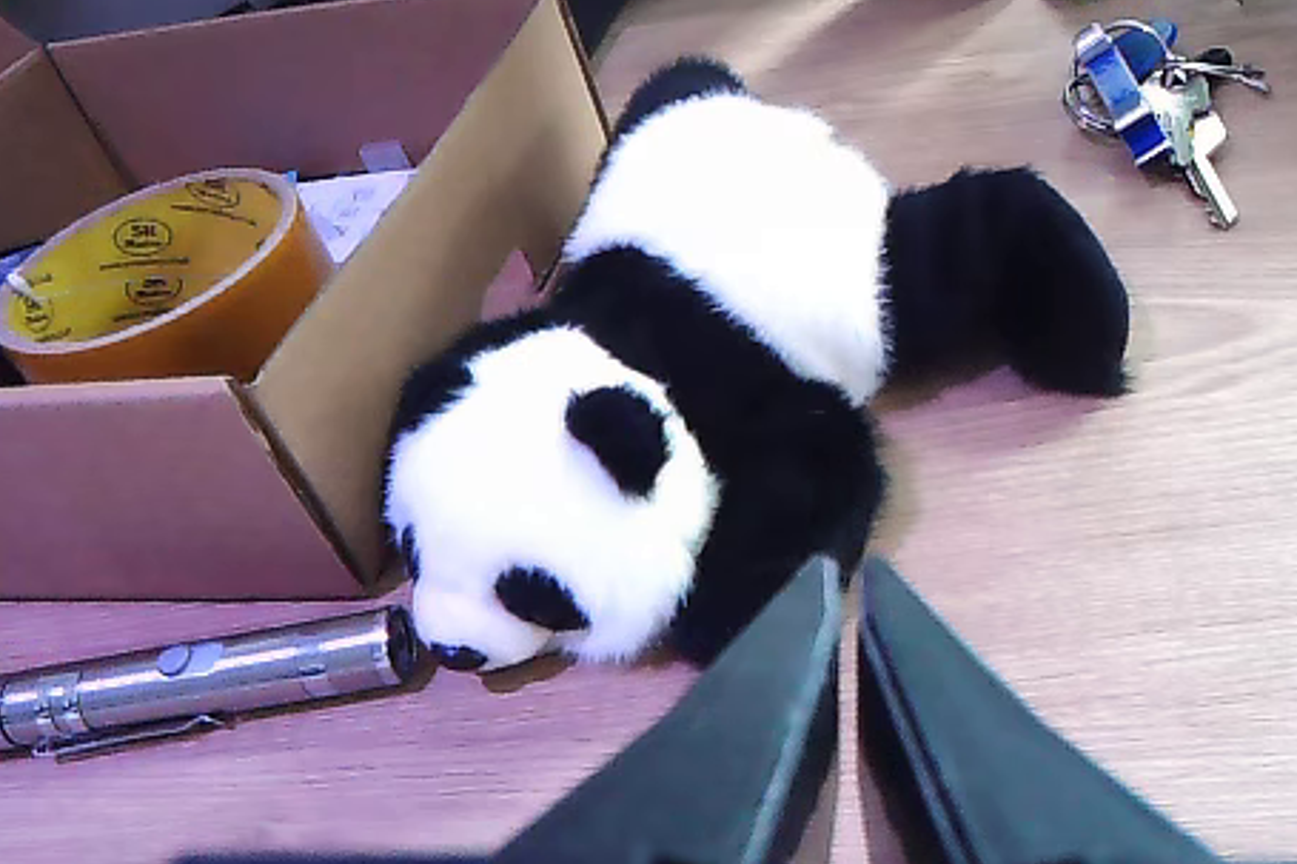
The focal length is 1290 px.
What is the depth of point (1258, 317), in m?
0.33
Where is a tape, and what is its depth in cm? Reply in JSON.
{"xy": [161, 275], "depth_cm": 40.1}
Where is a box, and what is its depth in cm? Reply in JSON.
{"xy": [423, 303], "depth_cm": 33.5}
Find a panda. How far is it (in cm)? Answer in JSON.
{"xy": [711, 392], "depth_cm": 27.9}
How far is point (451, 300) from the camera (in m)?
0.35
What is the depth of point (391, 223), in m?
0.32
